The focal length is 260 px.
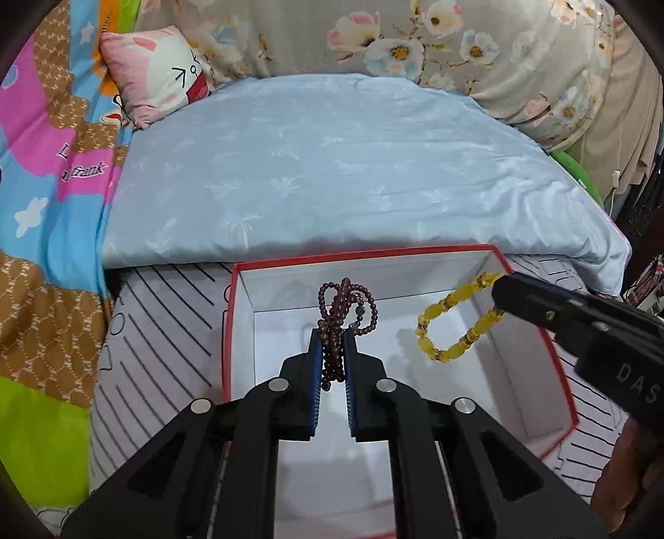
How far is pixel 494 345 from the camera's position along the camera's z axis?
0.670 feet

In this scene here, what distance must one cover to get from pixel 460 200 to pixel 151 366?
0.39m

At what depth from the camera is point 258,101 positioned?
1.739 ft

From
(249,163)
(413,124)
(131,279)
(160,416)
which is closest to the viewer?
(160,416)

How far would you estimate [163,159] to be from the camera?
32.4cm

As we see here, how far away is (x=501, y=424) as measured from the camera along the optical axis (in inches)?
6.05

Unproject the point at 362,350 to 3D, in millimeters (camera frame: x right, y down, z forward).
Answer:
(25, 66, 201)

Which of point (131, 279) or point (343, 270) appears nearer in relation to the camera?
point (343, 270)

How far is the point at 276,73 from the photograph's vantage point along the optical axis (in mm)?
692

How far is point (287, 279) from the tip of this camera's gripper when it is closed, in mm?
74

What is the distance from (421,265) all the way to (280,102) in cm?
55.3

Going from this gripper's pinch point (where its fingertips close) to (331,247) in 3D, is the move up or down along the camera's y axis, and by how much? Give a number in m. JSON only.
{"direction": "up", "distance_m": 0.054}

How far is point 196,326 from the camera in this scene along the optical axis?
0.659ft

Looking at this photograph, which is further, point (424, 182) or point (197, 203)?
point (424, 182)

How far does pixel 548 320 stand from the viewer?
0.08 metres

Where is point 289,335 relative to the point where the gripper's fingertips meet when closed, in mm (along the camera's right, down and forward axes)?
(-35, 20, 75)

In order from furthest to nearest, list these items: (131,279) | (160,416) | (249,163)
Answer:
(249,163)
(131,279)
(160,416)

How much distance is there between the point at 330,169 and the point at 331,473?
32.3 cm

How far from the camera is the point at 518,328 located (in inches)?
6.85

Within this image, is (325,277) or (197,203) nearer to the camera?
(325,277)

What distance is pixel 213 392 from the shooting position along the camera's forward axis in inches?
6.55

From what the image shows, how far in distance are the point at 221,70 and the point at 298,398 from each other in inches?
39.66

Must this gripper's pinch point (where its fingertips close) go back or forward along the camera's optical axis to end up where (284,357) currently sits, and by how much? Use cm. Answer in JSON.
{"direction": "forward", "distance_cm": 6.2}

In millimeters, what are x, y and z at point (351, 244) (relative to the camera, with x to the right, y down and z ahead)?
(18, -23, 234)

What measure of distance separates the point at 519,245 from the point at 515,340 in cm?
15.6

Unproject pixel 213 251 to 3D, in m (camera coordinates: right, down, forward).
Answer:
(-0.112, -0.017, 0.223)

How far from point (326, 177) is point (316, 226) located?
0.307 feet
